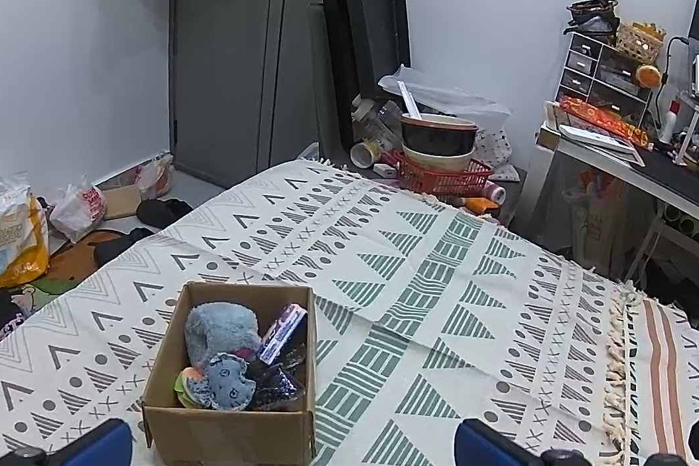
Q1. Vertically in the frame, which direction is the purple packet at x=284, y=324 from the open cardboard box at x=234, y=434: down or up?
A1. up

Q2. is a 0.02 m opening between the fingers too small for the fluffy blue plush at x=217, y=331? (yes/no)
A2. yes

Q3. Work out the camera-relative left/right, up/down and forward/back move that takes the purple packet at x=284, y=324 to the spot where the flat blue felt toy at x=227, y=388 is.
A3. left by 0.056 m, down by 0.062 m and back by 0.034 m

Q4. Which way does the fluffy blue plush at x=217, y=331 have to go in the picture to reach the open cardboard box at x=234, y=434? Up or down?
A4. down

